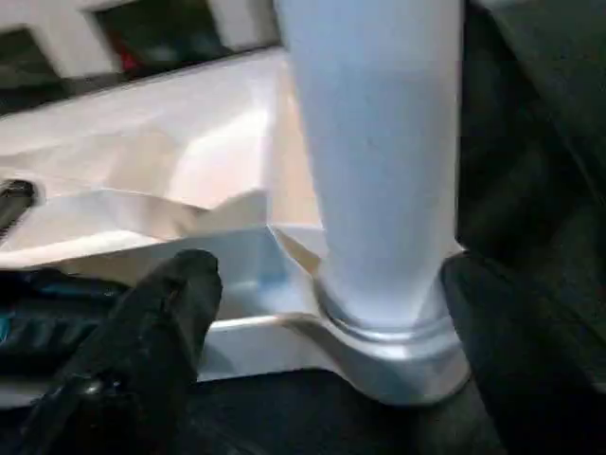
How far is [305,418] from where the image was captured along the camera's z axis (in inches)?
6.09

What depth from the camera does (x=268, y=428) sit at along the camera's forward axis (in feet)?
0.508

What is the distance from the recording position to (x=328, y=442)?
0.479 ft

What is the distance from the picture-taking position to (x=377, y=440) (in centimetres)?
14.2

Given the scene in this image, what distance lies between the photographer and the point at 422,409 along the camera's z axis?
0.476 feet

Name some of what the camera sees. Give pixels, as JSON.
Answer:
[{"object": "socket", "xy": [398, 356]}]
